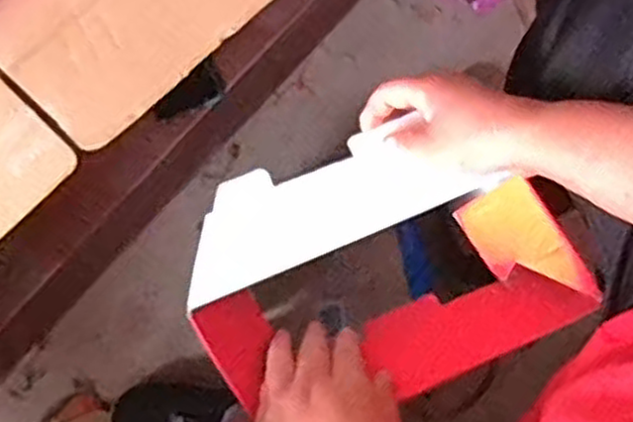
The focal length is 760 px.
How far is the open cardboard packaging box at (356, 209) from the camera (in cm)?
56.7
